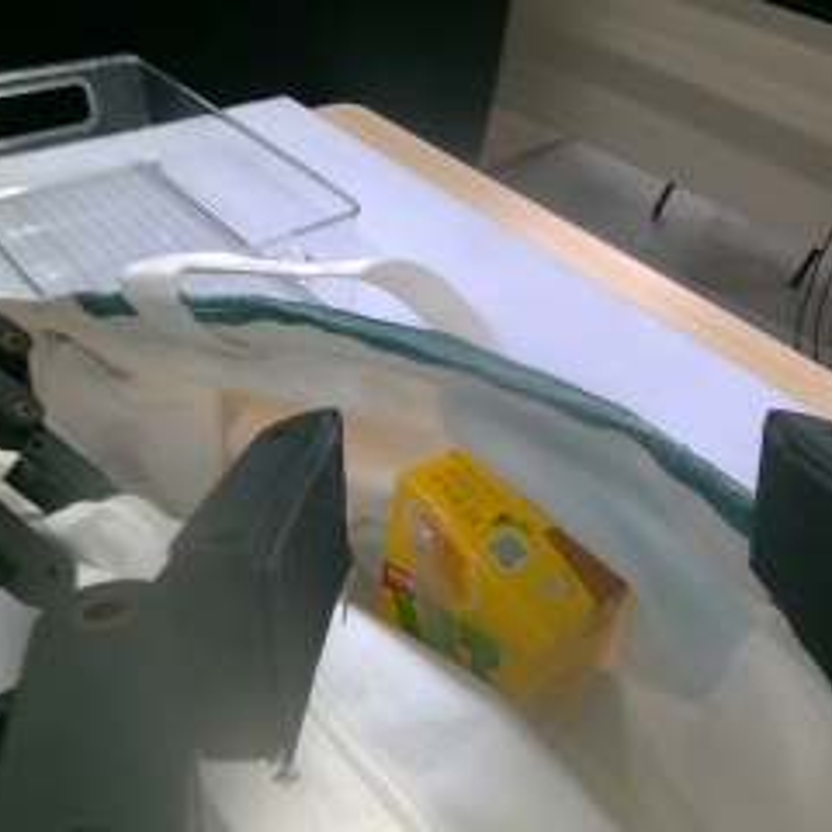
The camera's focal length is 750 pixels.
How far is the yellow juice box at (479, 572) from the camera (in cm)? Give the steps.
Physical size ≈ 7.0 cm
Endpoints: (392, 511), (599, 657)
Size in pixels = √((599 - 392)² + (657 - 511)²) = 253 px
Distance from the camera = focal length × physical size / size in pixels = 750 × 7.0 / 253 = 20.8 cm
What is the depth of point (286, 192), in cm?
43.3
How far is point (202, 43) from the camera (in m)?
0.968
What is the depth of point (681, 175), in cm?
166.3
